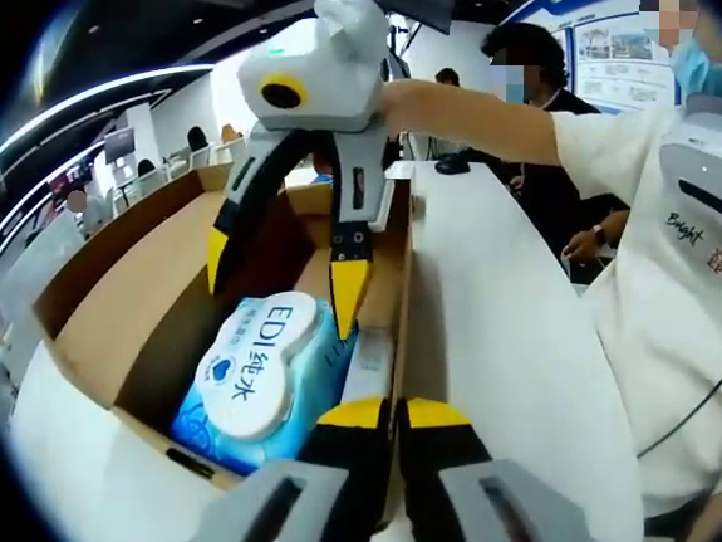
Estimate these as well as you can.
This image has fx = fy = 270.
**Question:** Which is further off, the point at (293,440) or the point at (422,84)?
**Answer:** The point at (422,84)

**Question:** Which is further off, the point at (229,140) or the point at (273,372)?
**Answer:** The point at (229,140)

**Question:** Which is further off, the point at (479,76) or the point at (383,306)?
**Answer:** The point at (479,76)

